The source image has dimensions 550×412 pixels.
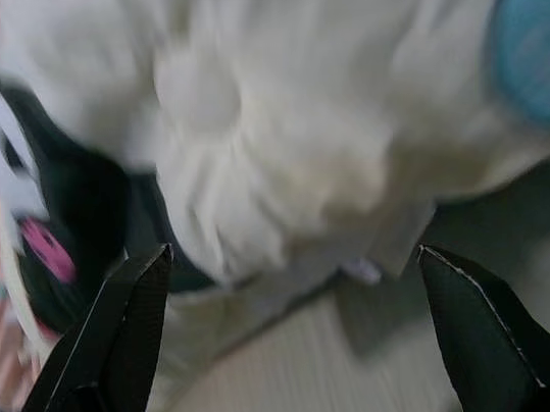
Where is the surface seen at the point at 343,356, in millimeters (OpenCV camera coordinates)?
(97, 212, 583)

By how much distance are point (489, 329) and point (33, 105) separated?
0.162 meters

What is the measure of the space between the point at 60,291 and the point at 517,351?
211mm

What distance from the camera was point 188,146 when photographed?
0.143 metres

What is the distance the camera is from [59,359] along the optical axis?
0.068 m

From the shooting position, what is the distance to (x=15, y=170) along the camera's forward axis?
0.172 meters

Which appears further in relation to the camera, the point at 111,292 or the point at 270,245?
the point at 270,245

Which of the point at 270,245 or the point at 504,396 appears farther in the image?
the point at 270,245

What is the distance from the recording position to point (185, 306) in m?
0.194

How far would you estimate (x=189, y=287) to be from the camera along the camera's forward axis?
18.6 cm

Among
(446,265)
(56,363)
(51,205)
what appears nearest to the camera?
(56,363)

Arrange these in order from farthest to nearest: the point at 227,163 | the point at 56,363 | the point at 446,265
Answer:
the point at 227,163
the point at 446,265
the point at 56,363

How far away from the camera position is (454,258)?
0.101 m

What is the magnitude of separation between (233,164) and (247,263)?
0.049 meters

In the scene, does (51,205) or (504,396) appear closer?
(504,396)

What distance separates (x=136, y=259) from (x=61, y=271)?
0.130 metres

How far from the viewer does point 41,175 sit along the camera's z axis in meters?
0.170

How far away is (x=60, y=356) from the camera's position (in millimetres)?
69

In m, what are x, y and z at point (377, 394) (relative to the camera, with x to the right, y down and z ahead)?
(0.132, 0.244, 0.535)

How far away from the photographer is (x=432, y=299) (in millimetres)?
109

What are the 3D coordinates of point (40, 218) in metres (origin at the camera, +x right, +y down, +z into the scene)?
(-0.109, 0.006, 0.186)

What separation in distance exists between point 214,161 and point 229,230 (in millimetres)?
28
